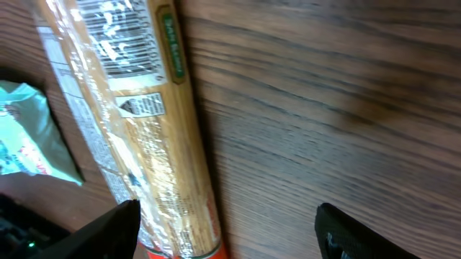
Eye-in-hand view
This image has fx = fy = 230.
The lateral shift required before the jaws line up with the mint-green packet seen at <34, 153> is 0.17 m to the left.
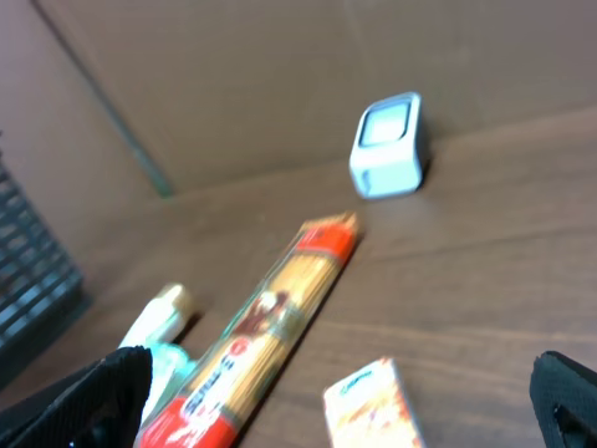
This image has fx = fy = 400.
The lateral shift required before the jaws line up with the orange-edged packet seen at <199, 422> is 0.10 m to the left.
